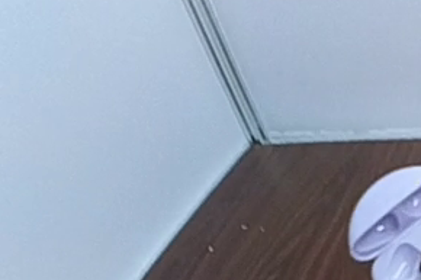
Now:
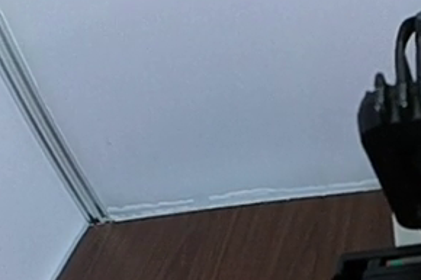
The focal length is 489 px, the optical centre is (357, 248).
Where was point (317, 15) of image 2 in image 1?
out of view
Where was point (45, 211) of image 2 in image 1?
[212, 126]
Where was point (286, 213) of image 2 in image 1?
out of view
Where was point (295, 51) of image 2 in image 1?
out of view
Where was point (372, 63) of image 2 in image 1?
out of view
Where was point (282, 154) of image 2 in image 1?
out of view
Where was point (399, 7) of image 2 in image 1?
out of view
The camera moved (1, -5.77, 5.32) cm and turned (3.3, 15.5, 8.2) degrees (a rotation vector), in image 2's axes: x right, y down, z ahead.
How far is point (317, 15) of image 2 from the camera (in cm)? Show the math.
In image 1: out of view, so can't triangulate
Estimated depth ~ 55.1 cm
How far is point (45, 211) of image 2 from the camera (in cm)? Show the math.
In image 1: (212, 126)
Lens distortion: too large to triangulate
Estimated depth ~ 69.2 cm
